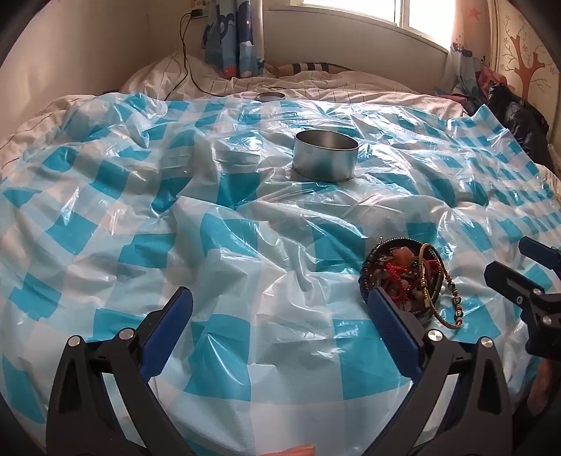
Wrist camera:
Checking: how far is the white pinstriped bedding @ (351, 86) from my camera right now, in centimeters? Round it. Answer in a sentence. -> The depth of the white pinstriped bedding @ (351, 86) is 76cm.
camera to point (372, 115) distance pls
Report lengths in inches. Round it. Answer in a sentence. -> The camera sees point (372, 115) at a depth of 19in.
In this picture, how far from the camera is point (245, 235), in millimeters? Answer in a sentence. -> From the viewpoint of this photo, point (245, 235) is 197mm away.
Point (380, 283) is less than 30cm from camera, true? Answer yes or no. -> yes
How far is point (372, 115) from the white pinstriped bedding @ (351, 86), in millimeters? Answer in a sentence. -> A string stretched from point (372, 115) to the white pinstriped bedding @ (351, 86) would measure 422mm.
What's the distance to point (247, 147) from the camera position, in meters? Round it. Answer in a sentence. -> The z-distance from the camera to point (247, 147) is 0.30m.
